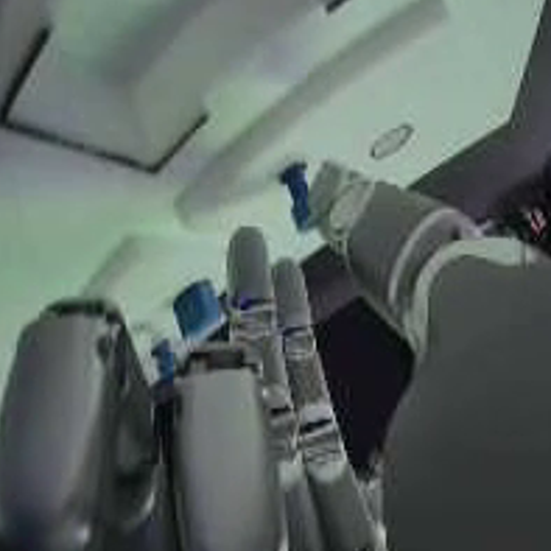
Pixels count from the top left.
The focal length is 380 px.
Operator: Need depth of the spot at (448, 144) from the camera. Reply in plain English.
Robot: I'd estimate 0.22m.
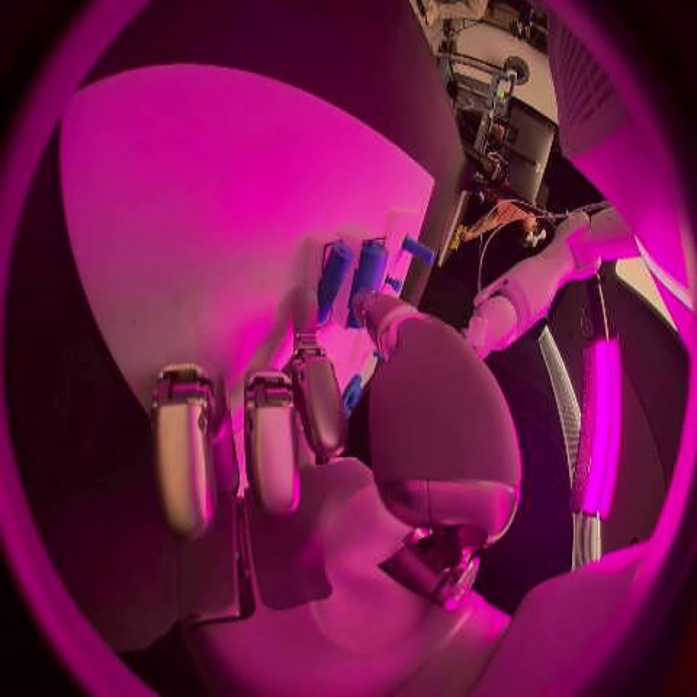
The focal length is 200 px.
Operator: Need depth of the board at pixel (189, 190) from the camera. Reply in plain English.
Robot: I'd estimate 0.05m.
